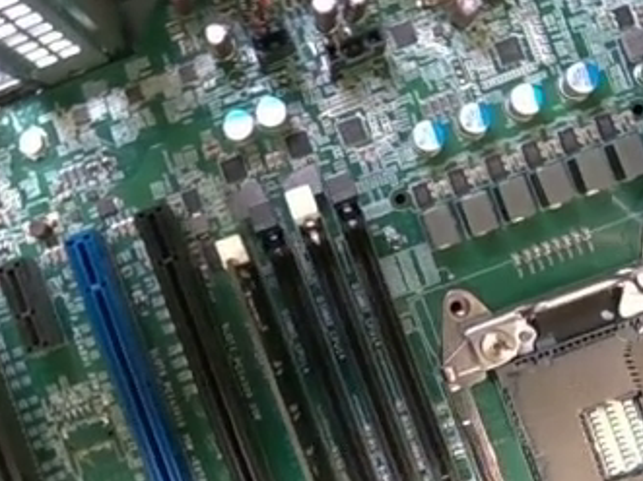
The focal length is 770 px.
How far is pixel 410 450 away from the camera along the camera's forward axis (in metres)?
0.204

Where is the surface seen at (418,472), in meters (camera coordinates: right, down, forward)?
(0.026, 0.062, 0.204)

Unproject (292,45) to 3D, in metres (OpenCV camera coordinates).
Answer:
(-0.008, -0.052, 0.208)

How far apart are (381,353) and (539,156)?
0.067 metres

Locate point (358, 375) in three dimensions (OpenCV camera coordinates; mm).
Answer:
(10, 36, 201)

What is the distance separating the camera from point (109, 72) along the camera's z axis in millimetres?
211

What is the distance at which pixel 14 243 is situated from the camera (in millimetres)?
210

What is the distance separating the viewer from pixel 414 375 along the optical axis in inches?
7.89

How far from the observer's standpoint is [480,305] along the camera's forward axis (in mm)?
205

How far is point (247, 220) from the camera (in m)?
0.205

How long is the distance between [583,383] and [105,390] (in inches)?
5.09

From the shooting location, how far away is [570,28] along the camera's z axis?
20.8 cm

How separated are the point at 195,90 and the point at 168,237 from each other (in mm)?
42

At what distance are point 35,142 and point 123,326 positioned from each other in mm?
57

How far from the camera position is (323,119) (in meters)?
0.209

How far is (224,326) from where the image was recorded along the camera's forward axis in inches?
8.17

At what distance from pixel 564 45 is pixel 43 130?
14.3 centimetres

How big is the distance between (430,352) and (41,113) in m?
0.126
